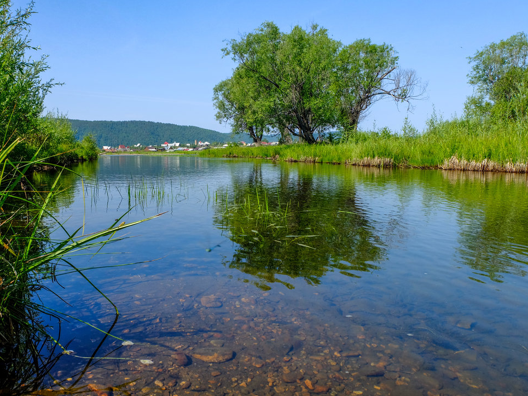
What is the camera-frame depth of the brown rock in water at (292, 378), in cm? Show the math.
Edges: (282, 377), (302, 376)
Actual size across the line of sight ~ 16.8 cm
Size in the image = sqrt((302 - 282)**2 + (377 - 376)**2) = 20 px
Focal length ~ 360 px
Distance from the camera = focal length * actual size / size in the image = 360 * 16.8 / 20 = 302.4 cm
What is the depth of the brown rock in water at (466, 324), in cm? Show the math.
Edges: (457, 322), (474, 325)
Actual size across the line of sight ~ 18.2 cm
Size in the image = sqrt((474 - 457)**2 + (325 - 322)**2) = 17 px
Distance from the camera = focal length * actual size / size in the image = 360 * 18.2 / 17 = 385.4 cm
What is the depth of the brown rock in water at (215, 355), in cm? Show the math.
Edges: (191, 355), (233, 355)
Actual size across the line of sight ~ 37.7 cm
Size in the image = 233 - 191 = 42 px
Distance from the camera = focal length * actual size / size in the image = 360 * 37.7 / 42 = 323.1 cm
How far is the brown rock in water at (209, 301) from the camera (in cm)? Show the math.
Edges: (200, 301), (221, 301)
Actual size across the line of sight ~ 24.5 cm
Size in the image = 221 - 200 = 21 px
Distance from the camera = focal length * actual size / size in the image = 360 * 24.5 / 21 = 420.0 cm
